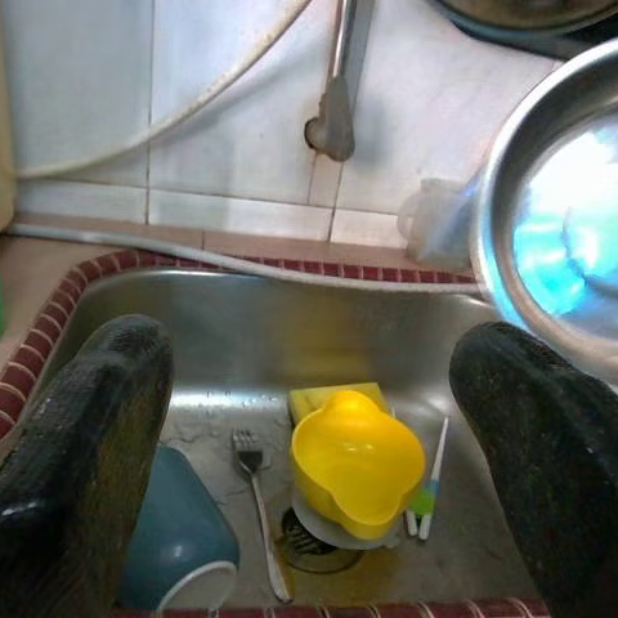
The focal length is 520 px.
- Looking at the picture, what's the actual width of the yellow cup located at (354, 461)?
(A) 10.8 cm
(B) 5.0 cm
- A
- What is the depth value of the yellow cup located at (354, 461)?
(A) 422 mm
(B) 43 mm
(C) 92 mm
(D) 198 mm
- A
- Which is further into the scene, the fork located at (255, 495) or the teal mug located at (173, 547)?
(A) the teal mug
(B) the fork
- B
